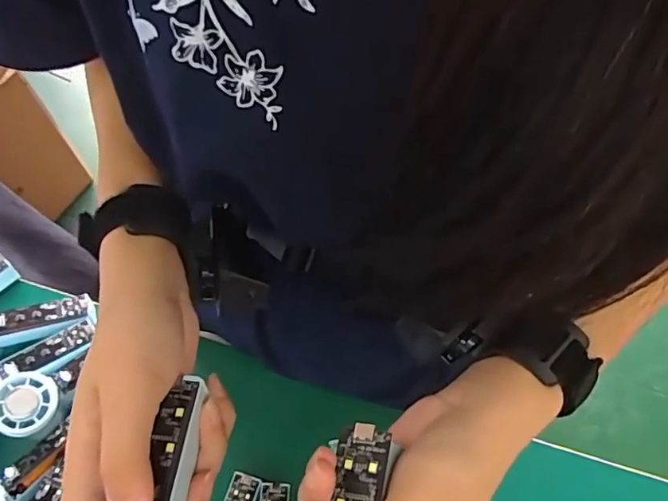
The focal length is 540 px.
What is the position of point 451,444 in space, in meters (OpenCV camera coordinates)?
(0.050, 0.084, 0.224)

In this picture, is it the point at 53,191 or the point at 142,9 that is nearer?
the point at 142,9

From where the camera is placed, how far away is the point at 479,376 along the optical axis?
26.2cm

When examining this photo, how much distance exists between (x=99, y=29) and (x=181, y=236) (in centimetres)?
10.2

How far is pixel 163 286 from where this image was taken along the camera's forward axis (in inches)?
9.89

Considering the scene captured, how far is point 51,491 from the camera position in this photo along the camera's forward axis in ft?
1.458

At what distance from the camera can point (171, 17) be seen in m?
0.205

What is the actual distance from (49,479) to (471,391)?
39.8 centimetres

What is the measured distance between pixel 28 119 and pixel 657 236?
1.439 metres

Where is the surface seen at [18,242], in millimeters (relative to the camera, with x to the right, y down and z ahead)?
(-461, -7, 783)

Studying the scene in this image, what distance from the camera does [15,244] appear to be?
0.773 meters

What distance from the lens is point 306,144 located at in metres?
0.230

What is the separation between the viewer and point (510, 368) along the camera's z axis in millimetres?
256

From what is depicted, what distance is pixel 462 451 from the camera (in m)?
0.221

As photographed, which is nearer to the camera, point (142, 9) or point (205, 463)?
point (142, 9)

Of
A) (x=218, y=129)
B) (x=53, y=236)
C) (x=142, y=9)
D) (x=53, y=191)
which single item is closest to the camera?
(x=142, y=9)

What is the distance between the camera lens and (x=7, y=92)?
1.275 meters

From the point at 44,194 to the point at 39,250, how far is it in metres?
0.555

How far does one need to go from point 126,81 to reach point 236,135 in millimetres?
62

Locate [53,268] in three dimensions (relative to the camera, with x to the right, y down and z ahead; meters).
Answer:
(-0.448, 0.033, 0.854)

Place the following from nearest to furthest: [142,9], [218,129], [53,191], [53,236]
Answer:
1. [142,9]
2. [218,129]
3. [53,236]
4. [53,191]

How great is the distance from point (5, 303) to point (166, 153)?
0.397 m

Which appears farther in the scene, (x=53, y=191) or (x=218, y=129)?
(x=53, y=191)
